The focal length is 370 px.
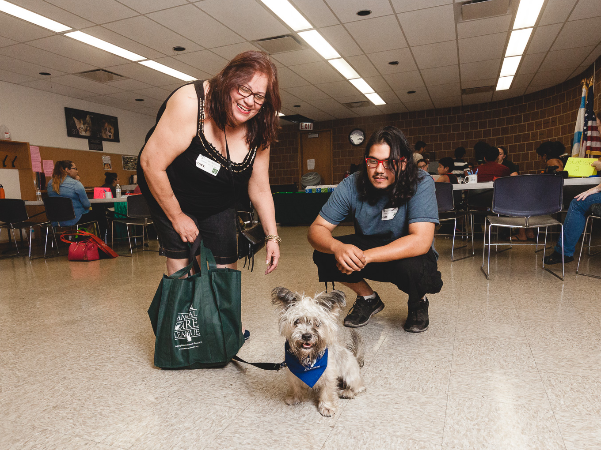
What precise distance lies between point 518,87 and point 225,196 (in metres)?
8.56

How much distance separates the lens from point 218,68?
6.20 m

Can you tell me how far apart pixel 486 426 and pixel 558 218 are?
4.62 meters

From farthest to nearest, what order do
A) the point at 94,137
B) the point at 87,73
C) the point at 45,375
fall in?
the point at 94,137
the point at 87,73
the point at 45,375

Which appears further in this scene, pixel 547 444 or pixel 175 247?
pixel 175 247

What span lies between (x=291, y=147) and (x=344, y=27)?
23.1 feet

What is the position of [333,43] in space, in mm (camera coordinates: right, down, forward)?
(474, -2630, 5253)

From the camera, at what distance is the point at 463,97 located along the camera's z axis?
8695 mm

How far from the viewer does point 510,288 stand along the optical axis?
270 cm

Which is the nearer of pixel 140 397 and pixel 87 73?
pixel 140 397

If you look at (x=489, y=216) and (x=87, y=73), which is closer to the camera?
(x=489, y=216)

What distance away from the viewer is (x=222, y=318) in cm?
152

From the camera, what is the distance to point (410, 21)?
15.1 ft

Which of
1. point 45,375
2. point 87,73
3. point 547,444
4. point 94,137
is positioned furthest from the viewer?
point 94,137

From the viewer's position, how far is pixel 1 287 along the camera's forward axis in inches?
129

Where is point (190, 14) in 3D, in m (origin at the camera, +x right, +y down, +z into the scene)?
(-1.30, -2.48, 4.27)

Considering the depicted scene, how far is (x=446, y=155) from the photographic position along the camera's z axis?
10.0 metres

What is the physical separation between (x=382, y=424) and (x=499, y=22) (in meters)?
5.32

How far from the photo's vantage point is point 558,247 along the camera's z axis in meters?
3.44

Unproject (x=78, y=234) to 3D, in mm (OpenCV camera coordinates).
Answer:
(-2765, 110, 4585)

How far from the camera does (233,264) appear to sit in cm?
174

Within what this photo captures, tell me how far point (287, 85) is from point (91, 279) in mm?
5280

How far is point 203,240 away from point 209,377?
0.58 meters
